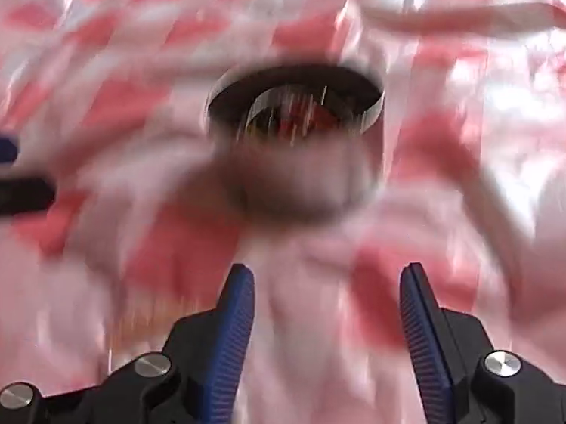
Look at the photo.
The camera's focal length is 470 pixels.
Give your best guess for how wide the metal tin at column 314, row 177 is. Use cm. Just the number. 8.7
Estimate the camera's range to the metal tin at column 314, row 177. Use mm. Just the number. 231
